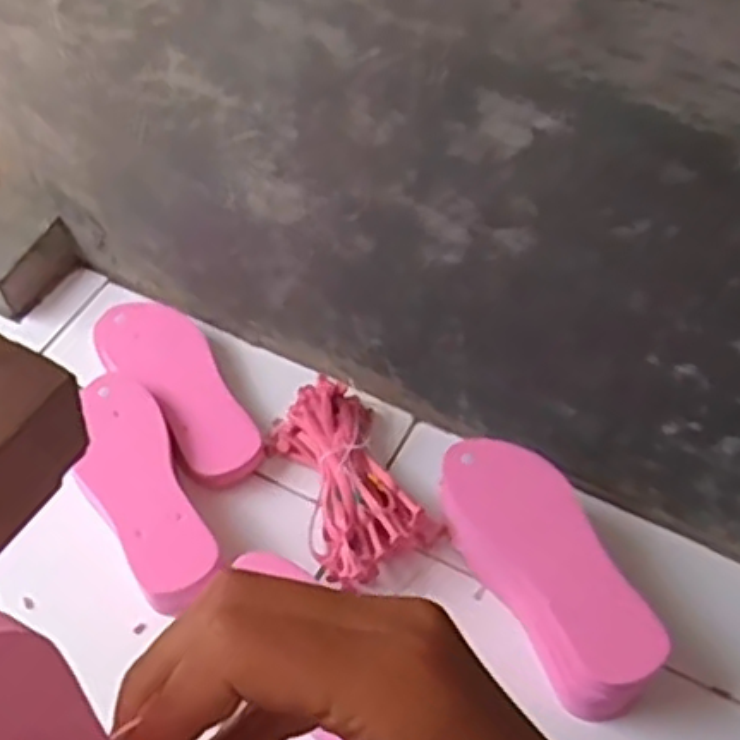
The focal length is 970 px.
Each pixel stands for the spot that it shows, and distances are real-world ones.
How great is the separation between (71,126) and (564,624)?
25.67 inches

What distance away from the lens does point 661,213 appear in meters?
0.674

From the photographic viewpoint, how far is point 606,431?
2.767ft

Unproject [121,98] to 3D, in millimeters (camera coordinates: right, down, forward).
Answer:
(-225, -244, 872)

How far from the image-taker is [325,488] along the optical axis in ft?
2.879

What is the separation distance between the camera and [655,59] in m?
0.603

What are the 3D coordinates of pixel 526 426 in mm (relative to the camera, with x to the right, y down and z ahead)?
(144, 53, 895)

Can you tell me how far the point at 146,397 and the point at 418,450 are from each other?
26.5 cm

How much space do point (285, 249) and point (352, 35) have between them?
244mm

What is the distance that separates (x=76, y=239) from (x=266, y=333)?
24.8 centimetres

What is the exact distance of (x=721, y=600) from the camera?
853mm

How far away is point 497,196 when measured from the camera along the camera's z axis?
0.734m

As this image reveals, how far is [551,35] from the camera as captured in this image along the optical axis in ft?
2.058

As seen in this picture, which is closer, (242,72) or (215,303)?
(242,72)

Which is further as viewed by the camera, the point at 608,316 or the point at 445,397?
the point at 445,397

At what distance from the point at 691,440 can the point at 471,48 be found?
1.195 ft

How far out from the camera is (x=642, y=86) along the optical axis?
2.034ft

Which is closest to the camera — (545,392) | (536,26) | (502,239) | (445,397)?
(536,26)

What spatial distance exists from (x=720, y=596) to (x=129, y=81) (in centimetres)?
69.0

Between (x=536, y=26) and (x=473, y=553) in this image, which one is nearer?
(x=536, y=26)

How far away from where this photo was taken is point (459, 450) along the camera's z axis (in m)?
0.855

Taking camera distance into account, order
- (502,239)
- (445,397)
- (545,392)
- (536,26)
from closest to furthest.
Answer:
(536,26), (502,239), (545,392), (445,397)

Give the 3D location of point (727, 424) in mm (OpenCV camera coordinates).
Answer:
(282, 44, 772)
